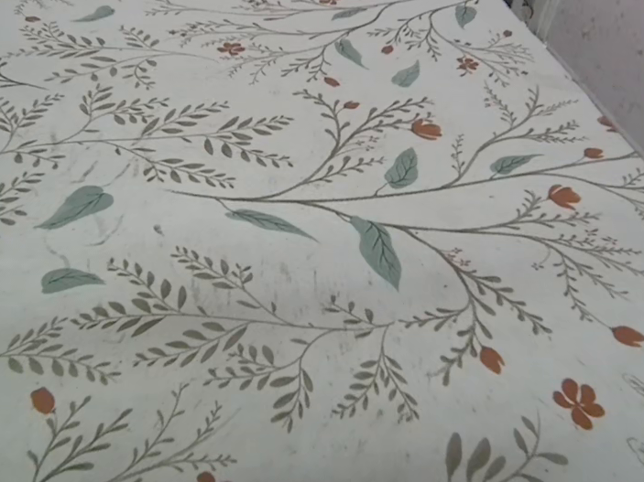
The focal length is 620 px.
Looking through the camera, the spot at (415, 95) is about 34.1 cm away.
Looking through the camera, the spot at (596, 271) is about 26.1 cm away.
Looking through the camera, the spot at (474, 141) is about 31.5 cm away.
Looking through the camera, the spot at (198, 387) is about 21.1 cm away.
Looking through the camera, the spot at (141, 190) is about 27.3 cm away.
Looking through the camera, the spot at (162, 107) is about 31.5 cm away.
